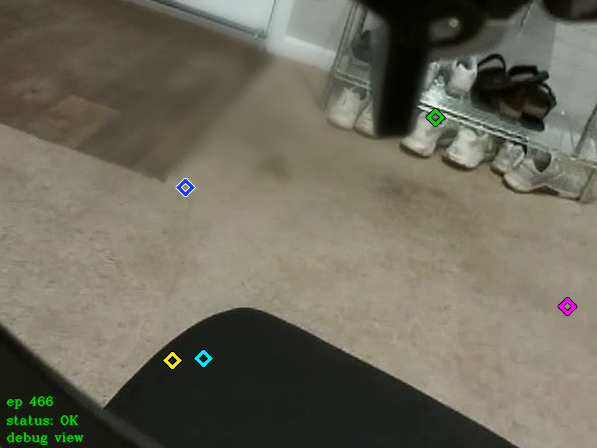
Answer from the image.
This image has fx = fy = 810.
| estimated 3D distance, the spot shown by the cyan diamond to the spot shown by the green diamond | 1.74 m. |
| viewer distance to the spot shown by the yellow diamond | 0.73 m. |
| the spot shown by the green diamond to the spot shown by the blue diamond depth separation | 0.49 m. |
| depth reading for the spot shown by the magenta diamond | 1.90 m. |
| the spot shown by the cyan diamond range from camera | 0.74 m. |
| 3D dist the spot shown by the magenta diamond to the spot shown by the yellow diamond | 1.38 m. |
